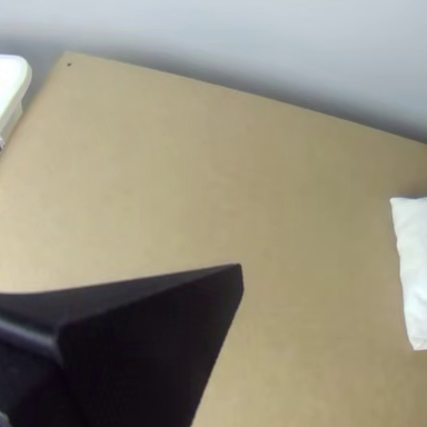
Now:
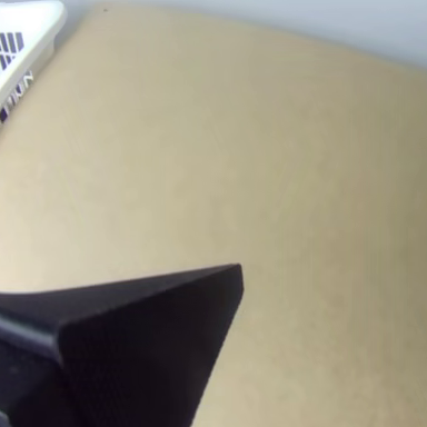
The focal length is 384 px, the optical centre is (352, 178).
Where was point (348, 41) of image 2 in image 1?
[315, 87]
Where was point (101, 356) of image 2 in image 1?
on the gripper
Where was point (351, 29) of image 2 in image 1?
[318, 76]
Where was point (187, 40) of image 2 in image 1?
[148, 102]
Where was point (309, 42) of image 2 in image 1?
[270, 100]
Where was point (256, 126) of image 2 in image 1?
[209, 204]
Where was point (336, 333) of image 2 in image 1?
[273, 405]
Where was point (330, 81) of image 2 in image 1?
[286, 148]
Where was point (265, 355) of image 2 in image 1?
[213, 422]
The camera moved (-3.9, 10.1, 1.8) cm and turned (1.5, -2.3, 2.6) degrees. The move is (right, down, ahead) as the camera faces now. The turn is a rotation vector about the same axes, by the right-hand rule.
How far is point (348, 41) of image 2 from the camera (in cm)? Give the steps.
Same point in image 1: (315, 87)
Lens distortion: too large to triangulate
Depth by eye ≈ 64.7 cm
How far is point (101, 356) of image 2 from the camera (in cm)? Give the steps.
Same point in image 1: it moves with the camera, so can't triangulate
Depth by eye ≈ 4.8 cm
